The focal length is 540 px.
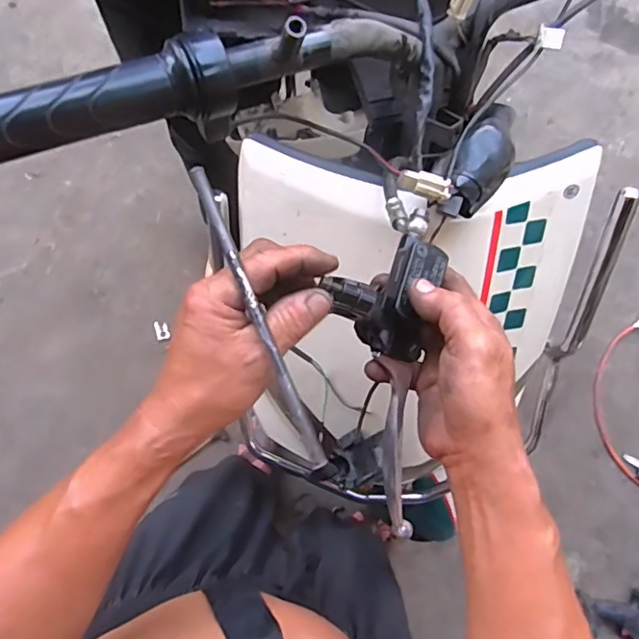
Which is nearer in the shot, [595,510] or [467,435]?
[467,435]

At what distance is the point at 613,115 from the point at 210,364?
1.56 meters

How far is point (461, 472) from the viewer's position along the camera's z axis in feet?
1.06

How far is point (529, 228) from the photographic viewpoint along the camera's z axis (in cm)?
49.8

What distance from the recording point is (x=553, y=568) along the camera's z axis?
0.30 meters

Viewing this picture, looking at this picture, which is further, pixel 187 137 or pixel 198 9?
pixel 187 137

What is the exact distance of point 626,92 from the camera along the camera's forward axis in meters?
1.45

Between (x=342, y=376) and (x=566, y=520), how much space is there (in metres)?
0.95

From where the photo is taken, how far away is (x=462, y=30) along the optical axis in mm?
438

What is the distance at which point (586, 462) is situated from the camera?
1.27 metres

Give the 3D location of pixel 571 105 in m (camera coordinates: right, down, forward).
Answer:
(0.675, -0.574, 1.453)

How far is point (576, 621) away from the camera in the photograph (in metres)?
0.29

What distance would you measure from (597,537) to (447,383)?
3.937 ft

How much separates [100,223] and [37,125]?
1206 mm

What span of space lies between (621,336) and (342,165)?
1.11 m

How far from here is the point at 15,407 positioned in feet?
4.47

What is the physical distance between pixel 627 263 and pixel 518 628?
133.3 cm

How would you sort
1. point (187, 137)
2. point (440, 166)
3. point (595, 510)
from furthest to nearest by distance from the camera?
point (595, 510)
point (187, 137)
point (440, 166)

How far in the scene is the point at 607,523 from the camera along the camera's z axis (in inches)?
49.62

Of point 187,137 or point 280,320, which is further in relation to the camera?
point 187,137

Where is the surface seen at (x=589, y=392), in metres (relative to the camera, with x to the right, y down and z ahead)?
(0.654, 0.176, 1.313)

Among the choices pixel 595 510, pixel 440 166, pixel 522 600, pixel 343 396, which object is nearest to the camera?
pixel 522 600

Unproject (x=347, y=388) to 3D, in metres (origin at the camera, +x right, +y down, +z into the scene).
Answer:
(0.031, 0.074, 0.585)
